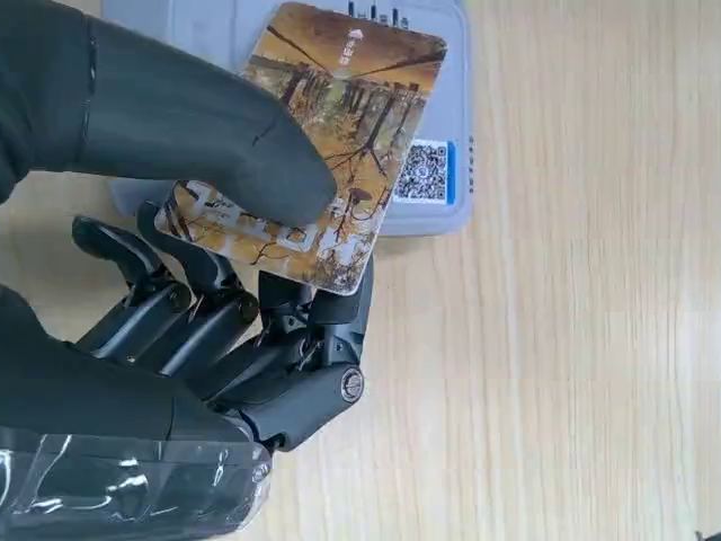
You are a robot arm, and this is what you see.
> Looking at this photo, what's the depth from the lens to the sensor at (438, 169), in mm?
182mm.
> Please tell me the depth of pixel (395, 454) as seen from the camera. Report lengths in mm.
206mm.
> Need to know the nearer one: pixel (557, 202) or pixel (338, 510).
Pixel (338, 510).
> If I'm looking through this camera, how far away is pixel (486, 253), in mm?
221mm.
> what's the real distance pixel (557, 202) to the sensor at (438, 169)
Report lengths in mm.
83mm.
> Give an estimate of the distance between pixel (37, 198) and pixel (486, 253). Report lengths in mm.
177mm.
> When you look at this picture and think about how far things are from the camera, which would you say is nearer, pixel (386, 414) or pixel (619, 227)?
Pixel (386, 414).
